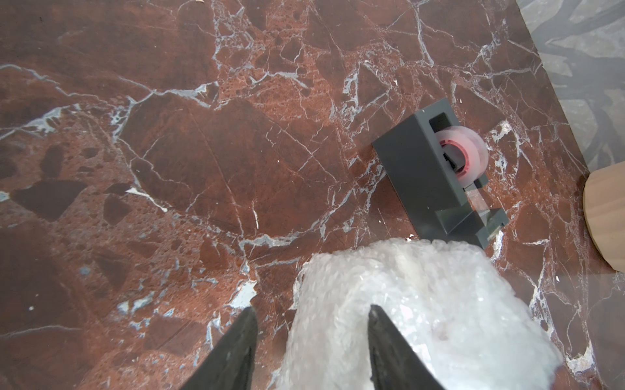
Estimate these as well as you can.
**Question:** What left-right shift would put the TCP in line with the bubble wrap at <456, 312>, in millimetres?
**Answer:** 66 right

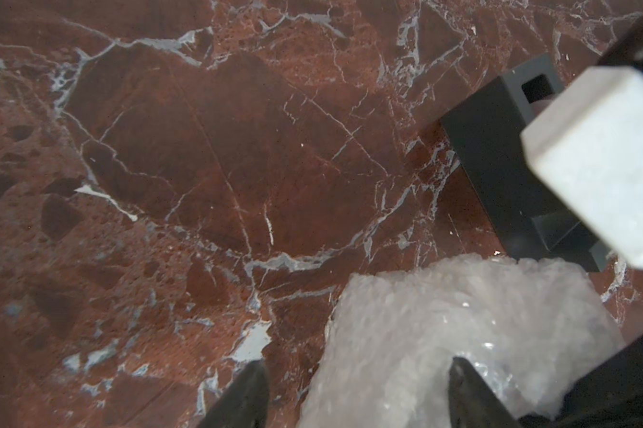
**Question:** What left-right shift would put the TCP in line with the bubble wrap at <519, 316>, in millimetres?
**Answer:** 58 right

